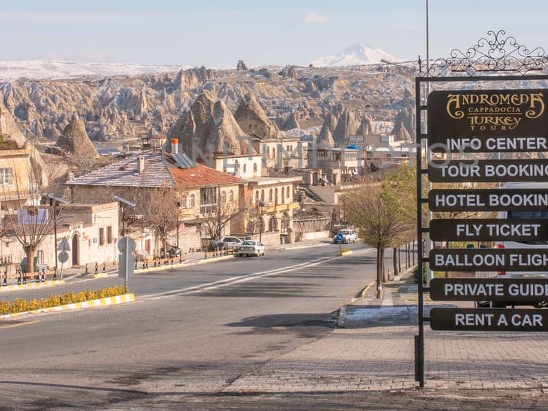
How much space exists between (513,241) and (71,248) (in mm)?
45488

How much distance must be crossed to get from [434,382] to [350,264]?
139 ft

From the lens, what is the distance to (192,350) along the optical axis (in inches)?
620

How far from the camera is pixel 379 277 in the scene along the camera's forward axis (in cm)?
3433

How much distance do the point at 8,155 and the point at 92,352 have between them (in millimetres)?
54120

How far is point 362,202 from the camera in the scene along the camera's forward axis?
39749 mm

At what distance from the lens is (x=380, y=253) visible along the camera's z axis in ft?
121

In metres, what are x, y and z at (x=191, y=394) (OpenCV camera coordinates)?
(-0.90, 2.06, 11.30)

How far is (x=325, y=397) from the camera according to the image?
10.6m

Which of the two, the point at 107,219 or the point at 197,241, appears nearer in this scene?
the point at 107,219

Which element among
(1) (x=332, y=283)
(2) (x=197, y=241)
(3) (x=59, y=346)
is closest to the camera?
(3) (x=59, y=346)

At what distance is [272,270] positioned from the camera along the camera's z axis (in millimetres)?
47392

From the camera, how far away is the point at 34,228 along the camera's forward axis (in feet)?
151

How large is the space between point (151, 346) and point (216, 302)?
43.1 feet

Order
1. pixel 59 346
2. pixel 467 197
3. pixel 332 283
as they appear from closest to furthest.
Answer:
pixel 467 197 < pixel 59 346 < pixel 332 283

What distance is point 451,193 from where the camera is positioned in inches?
432

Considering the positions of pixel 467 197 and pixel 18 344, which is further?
pixel 18 344

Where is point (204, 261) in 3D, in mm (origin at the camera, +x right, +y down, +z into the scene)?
(-3842, 3134, 57396)

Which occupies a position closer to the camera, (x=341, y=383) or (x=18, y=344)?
(x=341, y=383)

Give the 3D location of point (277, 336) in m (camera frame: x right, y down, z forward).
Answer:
(0.06, 2.37, 18.59)

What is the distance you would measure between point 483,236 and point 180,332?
32.0 ft

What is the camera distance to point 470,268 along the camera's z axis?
10838mm

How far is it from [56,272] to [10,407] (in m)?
35.2
